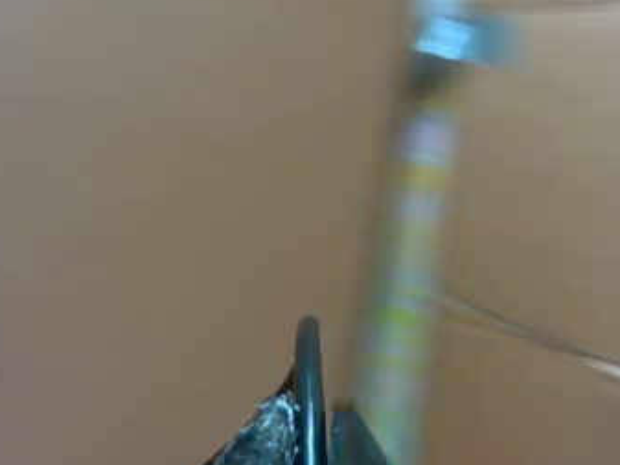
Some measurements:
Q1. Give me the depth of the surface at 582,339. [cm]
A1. 53.7 centimeters

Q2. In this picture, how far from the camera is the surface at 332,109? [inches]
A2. 22.4 inches

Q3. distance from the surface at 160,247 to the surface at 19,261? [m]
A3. 0.109 meters

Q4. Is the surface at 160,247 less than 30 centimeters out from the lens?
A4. no

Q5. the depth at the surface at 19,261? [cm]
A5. 45.1 centimeters

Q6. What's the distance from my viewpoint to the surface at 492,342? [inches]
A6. 24.3 inches

